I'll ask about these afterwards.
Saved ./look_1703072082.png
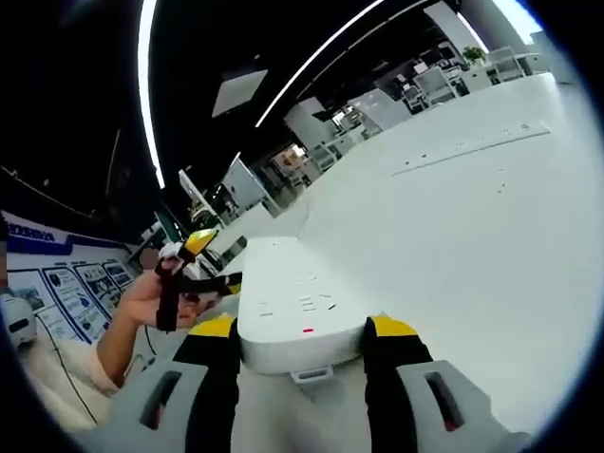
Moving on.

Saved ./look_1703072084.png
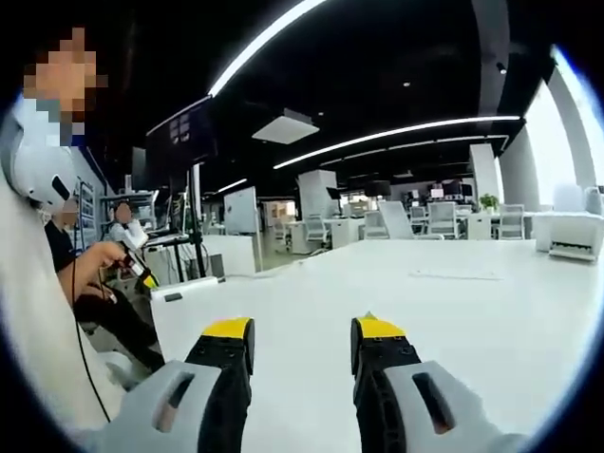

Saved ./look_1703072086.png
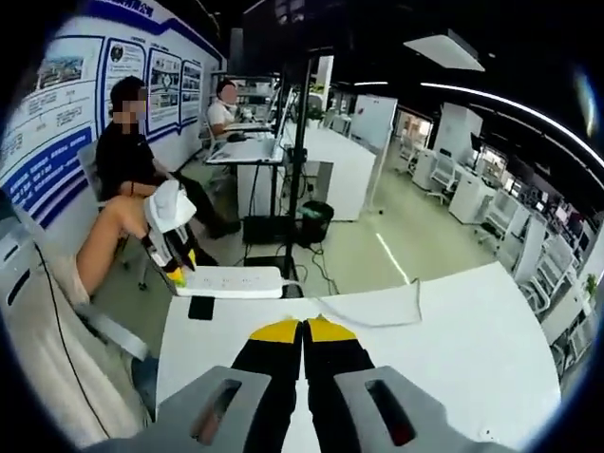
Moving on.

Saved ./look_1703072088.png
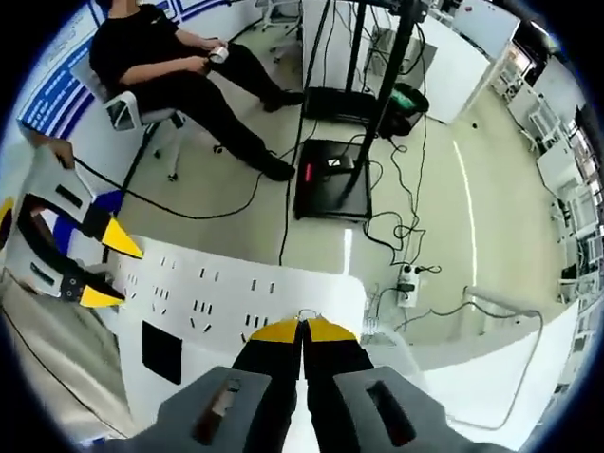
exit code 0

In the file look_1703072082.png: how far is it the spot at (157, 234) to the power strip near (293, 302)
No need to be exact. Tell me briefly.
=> I'd say 5412 mm.
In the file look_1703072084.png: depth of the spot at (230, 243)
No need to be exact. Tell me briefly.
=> Around 2019 mm.
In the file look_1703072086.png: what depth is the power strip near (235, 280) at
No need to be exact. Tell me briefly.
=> The depth is 383 mm.
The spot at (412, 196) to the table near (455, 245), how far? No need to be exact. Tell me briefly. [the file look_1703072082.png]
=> That's roughly 116 mm.
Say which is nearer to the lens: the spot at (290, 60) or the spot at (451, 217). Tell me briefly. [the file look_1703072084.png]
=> I'd say the spot at (290, 60).
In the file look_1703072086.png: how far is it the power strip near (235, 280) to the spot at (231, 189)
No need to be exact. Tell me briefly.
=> Close to 2227 mm.
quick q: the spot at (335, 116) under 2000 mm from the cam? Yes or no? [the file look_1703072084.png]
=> no
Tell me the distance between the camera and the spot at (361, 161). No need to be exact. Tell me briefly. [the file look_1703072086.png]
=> The depth is 1674 mm.
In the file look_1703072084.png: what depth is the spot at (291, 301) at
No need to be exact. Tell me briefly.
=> The depth is 426 mm.
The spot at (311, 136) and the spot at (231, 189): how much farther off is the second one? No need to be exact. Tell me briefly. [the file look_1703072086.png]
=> By about 379 mm.
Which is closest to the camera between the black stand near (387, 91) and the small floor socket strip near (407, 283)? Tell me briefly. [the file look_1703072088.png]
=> That would be the black stand.
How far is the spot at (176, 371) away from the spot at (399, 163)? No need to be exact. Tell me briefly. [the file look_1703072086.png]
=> They're about 5590 mm apart.
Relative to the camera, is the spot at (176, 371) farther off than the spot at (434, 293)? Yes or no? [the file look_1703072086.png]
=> no
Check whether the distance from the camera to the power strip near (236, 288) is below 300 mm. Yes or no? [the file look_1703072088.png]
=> yes
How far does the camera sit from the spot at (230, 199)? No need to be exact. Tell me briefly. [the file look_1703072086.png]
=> I'd say 2187 mm.
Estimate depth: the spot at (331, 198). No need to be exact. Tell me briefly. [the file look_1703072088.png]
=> Somewhere near 917 mm.
